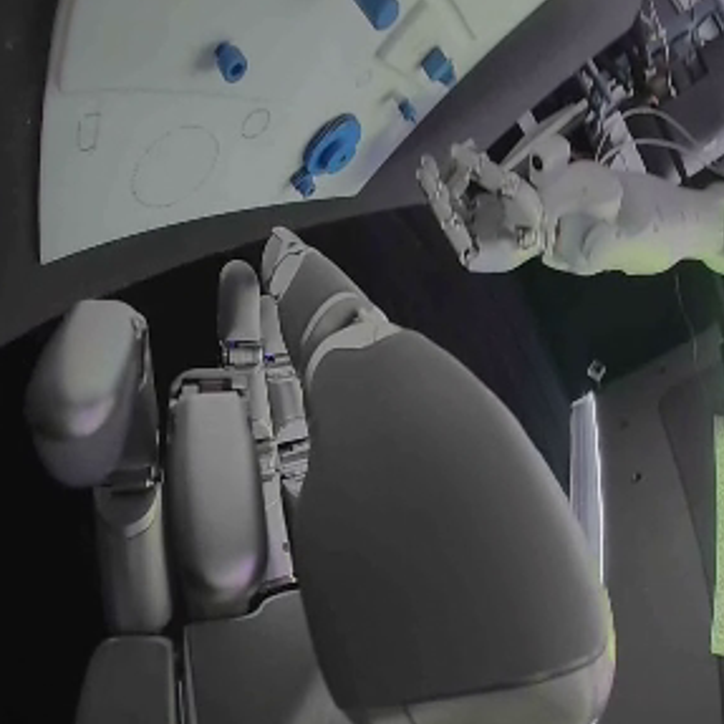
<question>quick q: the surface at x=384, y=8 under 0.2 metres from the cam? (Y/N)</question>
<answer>Y.</answer>
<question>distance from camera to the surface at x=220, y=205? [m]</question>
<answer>0.274 metres.</answer>
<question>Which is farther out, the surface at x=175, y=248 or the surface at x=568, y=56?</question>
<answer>The surface at x=568, y=56.</answer>
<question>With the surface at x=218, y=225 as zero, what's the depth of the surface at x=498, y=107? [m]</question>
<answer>0.205 metres.</answer>
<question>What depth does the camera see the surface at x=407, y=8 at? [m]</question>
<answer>0.198 metres.</answer>
